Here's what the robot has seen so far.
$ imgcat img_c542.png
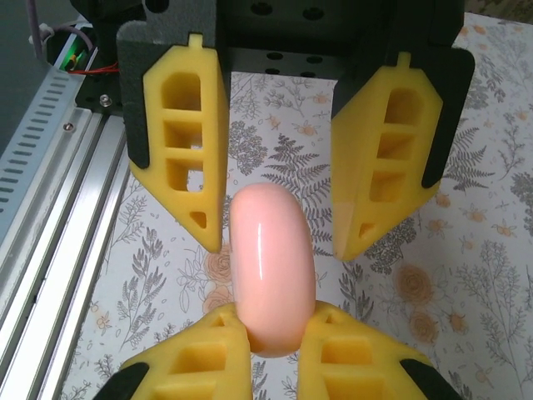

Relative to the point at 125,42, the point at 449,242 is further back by 28.0cm.
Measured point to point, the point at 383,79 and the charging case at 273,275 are 6.1cm apart.
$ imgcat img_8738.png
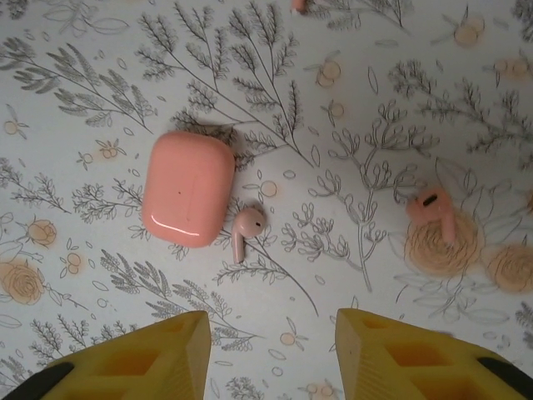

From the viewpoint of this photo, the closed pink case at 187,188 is 16.3cm away.
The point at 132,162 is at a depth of 18.7cm.
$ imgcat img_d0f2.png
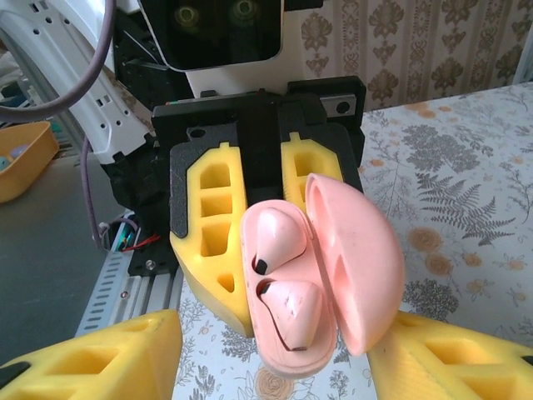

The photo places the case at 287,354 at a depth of 7.7cm.
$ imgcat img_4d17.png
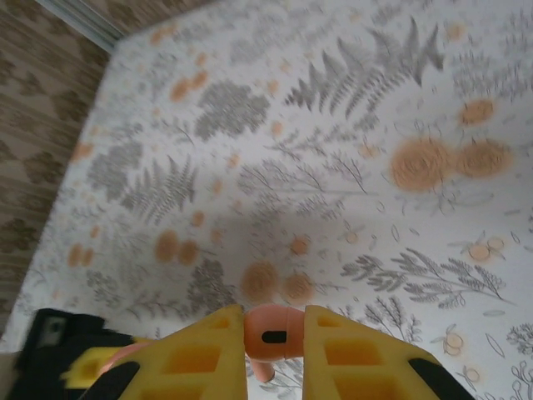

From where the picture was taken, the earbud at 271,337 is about 8.3cm away.
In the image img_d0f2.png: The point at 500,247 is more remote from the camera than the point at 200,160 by 26.8cm.
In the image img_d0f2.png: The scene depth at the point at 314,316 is 7.4cm.
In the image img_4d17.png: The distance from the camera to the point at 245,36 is 43.6cm.
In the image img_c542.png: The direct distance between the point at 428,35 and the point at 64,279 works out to 32.9cm.
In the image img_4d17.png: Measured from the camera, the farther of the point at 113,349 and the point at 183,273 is the point at 183,273.
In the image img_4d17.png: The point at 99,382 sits 5.7cm from the camera.
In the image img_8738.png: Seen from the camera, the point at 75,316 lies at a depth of 20.7cm.
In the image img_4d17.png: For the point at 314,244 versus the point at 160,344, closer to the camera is the point at 160,344.
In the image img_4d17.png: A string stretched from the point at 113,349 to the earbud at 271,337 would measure 13.6cm.
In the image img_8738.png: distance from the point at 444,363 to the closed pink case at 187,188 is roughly 13.0cm
